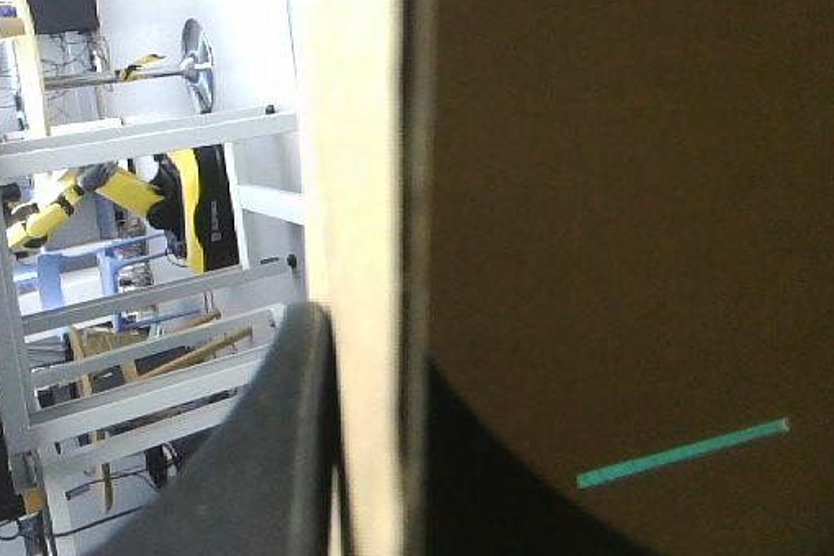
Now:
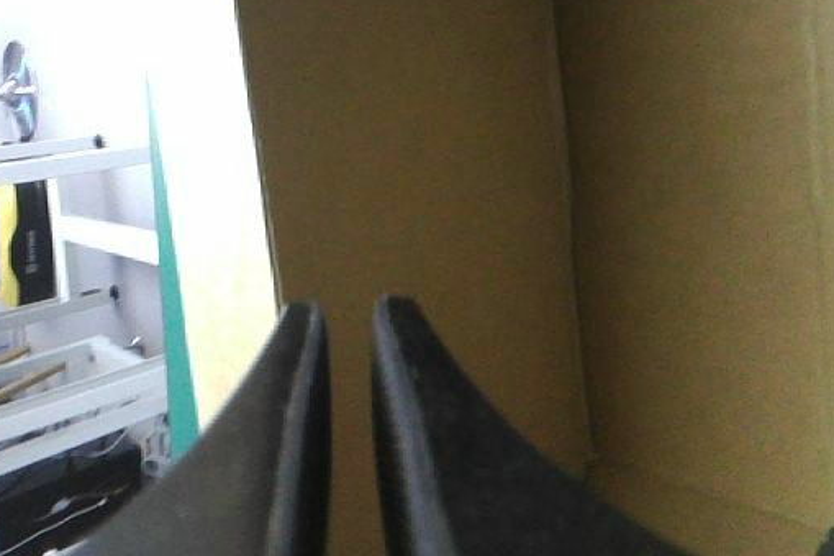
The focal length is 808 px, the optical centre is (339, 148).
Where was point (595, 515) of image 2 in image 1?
on the gripper
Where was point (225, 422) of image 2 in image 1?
on the gripper
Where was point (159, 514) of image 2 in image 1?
on the gripper
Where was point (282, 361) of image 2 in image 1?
on the gripper
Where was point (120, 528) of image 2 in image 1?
on the gripper
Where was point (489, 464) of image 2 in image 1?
on the gripper
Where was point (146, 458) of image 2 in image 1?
hidden
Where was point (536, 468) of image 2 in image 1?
on the gripper
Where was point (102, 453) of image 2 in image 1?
hidden
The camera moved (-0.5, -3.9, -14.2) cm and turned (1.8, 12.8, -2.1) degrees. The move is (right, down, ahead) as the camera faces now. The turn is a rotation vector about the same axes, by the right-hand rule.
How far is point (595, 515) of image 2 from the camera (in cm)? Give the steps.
In image 1: it moves with the camera, so can't triangulate
Depth by eye: about 6.6 cm
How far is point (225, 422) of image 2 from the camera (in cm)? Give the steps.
In image 1: it moves with the camera, so can't triangulate
Depth by eye: about 8.4 cm
